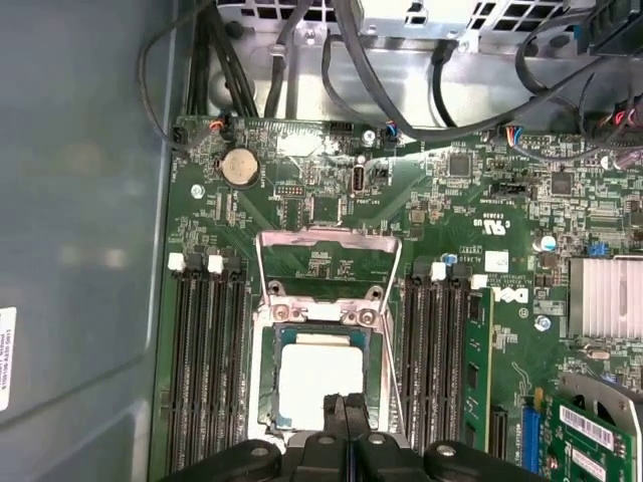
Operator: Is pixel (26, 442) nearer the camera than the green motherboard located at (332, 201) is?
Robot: Yes
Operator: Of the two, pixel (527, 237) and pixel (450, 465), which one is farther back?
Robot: Pixel (527, 237) is farther.
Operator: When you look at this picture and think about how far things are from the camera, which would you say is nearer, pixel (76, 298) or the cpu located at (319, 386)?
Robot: Pixel (76, 298) is nearer.
